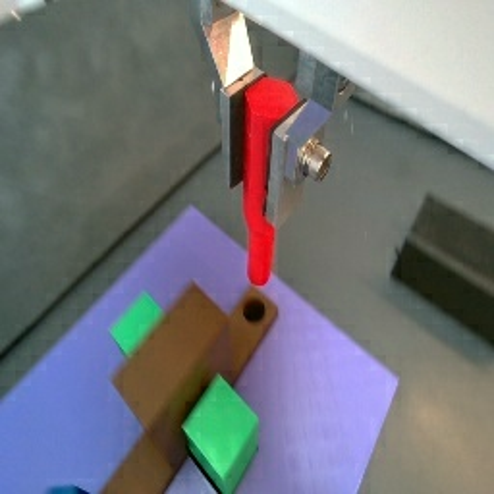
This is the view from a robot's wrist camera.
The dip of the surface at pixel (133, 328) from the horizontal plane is 1°.
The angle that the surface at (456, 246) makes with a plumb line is 40°.
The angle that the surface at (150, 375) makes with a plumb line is 88°.
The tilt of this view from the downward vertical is 40°.
